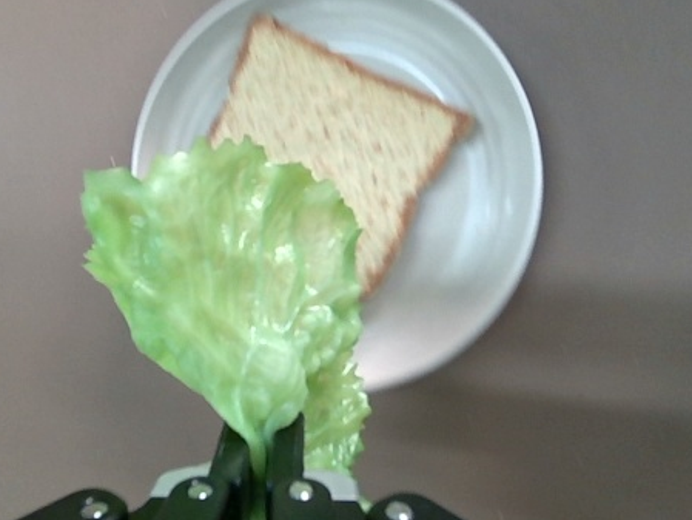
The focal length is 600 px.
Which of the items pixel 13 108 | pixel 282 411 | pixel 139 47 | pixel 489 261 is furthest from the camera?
pixel 13 108

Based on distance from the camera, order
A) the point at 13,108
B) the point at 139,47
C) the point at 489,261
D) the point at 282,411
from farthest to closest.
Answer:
the point at 13,108, the point at 139,47, the point at 489,261, the point at 282,411

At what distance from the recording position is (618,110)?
0.907ft

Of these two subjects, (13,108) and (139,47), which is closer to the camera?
(139,47)

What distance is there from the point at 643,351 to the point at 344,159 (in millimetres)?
164

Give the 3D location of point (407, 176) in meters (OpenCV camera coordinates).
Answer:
(0.028, -0.038, 0.275)

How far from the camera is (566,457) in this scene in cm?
29.7

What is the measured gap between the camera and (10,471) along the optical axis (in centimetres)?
36.8

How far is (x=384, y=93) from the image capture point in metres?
0.273

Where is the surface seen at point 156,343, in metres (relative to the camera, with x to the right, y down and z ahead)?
(-0.045, 0.020, 0.141)

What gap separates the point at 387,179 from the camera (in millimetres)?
277

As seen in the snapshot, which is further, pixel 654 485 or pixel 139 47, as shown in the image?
pixel 139 47

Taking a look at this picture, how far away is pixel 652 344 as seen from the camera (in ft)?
0.931

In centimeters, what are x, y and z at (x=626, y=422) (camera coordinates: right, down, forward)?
(13.0, 7.5, 29.0)

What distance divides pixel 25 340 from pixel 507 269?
287 millimetres

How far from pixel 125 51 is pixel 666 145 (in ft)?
0.921

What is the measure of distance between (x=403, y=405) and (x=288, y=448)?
0.180 m

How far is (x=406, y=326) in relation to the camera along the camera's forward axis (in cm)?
28.8

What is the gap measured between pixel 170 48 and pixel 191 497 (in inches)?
10.51

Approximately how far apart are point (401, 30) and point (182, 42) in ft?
0.351

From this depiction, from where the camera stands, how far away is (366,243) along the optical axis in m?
0.282

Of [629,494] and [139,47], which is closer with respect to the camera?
[629,494]

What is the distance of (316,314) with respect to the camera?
14.9 cm
